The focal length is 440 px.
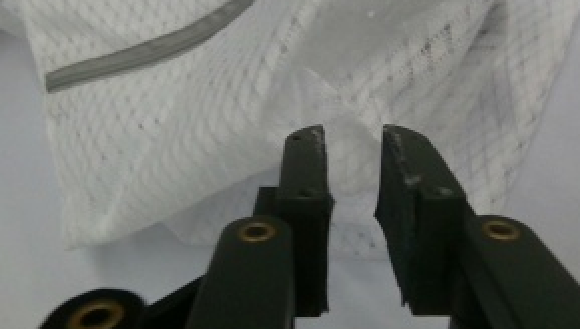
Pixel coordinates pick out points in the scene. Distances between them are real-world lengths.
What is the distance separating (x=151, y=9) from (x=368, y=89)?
0.316 ft

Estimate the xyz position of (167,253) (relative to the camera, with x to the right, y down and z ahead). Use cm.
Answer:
(-5.1, 3.7, 18.9)

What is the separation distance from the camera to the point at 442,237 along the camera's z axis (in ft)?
0.247

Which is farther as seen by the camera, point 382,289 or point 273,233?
point 382,289

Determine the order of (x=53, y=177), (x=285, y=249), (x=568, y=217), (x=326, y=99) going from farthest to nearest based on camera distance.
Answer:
(x=53, y=177) → (x=568, y=217) → (x=326, y=99) → (x=285, y=249)

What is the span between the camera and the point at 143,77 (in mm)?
168

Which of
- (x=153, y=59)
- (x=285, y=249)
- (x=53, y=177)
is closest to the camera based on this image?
(x=285, y=249)

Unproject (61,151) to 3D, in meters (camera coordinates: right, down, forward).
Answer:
(-0.085, -0.005, 0.171)

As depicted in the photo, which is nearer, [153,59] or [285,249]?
[285,249]

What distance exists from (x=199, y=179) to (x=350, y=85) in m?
0.059

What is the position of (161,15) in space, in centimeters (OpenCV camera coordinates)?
(-5.0, -5.8, 17.3)

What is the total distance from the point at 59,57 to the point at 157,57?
0.039m

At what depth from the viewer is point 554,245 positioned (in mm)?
146

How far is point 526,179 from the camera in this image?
0.159 metres

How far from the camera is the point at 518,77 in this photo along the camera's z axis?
0.177m

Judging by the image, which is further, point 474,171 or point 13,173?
point 13,173

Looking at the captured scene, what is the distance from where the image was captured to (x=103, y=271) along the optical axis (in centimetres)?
19.5

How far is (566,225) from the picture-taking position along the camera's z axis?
148mm

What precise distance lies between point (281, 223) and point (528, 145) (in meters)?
0.130

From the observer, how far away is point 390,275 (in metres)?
0.159

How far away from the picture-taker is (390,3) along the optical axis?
0.442 ft

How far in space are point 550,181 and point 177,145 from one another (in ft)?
0.446
